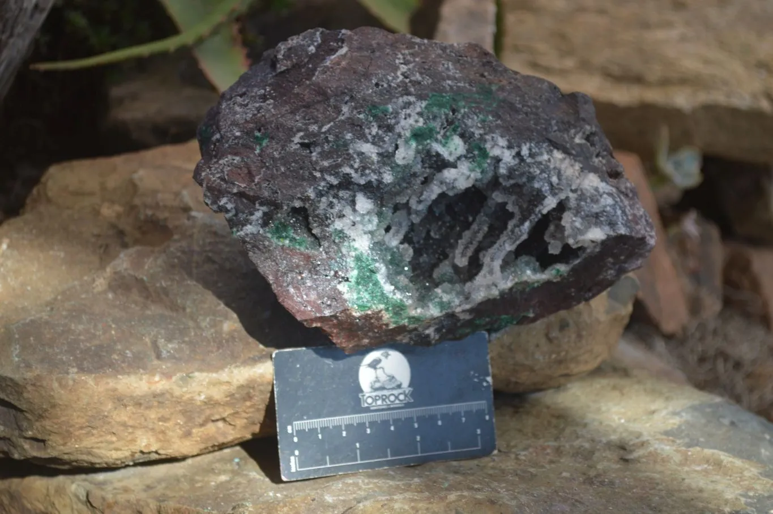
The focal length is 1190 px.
Q1. Check the length of the black scale card at (381, 406). Reply in plain English.
A1. It comes to about 9 cm.

Q2. What would the mineral specimen at (417, 188) measure tip to tip? Reply in plain English.
A2. It measures roughly 19 cm.

Q3. Estimate the real-world distance between the mineral specimen at (417, 188) and the black scale card at (381, 406). Reply in plain English.
A3. Estimated: 9 cm.

Q4. From this vantage point, how far off is the mineral specimen at (417, 188)? Reply in plain English.
A4. Roughly 48 cm.

